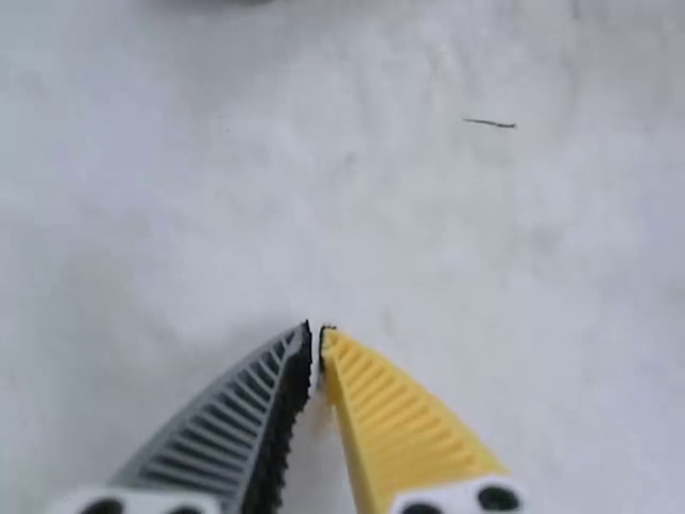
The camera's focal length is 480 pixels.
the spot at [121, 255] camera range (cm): 16.0
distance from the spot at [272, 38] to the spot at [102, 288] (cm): 10.0
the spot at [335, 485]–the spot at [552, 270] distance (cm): 8.5
